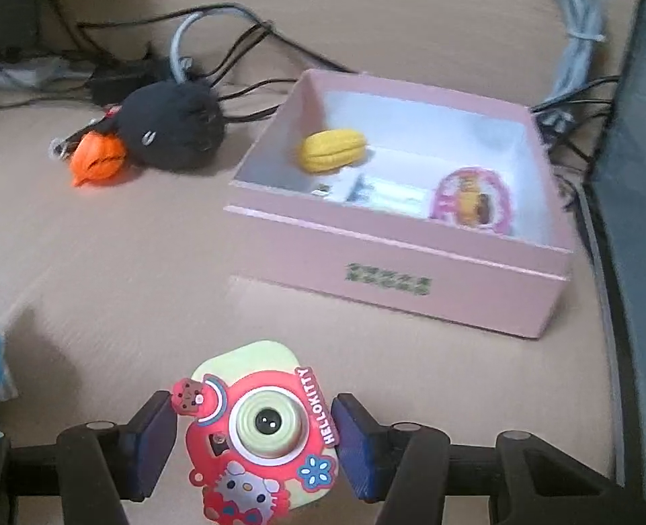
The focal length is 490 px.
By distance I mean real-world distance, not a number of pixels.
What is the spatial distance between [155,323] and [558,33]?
0.42 m

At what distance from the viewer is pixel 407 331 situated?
28.5cm

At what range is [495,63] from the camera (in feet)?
1.41

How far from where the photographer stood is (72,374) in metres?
0.24

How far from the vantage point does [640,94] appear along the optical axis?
1.015 ft

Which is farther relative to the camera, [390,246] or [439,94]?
[439,94]

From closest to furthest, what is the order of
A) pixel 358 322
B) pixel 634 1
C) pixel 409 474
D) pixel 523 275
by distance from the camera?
pixel 409 474
pixel 523 275
pixel 358 322
pixel 634 1

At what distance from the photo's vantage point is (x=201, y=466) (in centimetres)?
12.2

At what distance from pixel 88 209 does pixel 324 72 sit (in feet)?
0.72

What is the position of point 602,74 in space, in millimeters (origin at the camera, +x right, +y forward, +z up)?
(261, 383, 169)

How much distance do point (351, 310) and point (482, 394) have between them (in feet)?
0.30

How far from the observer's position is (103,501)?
2.46 inches

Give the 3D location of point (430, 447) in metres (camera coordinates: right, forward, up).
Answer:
(0.021, 0.087, -0.034)

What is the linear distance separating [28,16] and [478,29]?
41.7 centimetres

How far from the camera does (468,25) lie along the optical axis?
0.41 metres

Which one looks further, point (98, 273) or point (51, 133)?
point (51, 133)

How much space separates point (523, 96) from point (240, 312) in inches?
13.53

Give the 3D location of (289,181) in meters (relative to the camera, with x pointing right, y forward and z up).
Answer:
(-0.024, 0.366, 0.060)

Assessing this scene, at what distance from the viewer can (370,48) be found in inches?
17.97

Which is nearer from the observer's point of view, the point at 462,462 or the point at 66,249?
the point at 462,462

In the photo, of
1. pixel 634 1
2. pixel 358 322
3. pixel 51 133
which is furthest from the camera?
pixel 51 133

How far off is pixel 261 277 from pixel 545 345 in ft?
0.59

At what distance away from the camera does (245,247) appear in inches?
11.28
